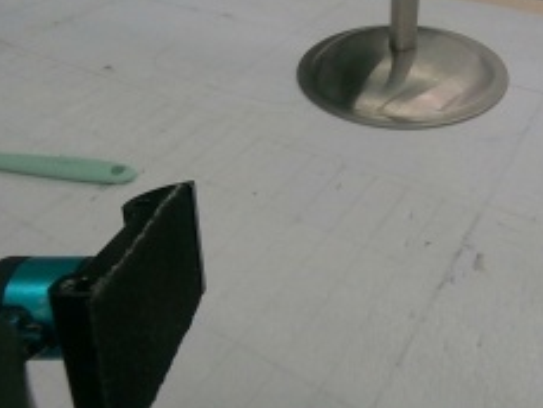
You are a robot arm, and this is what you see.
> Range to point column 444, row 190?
26.3 cm
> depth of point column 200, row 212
27.1 cm
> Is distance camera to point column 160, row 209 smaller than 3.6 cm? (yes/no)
no
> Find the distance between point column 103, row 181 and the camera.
29.7 cm
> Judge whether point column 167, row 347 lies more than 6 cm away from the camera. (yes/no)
yes
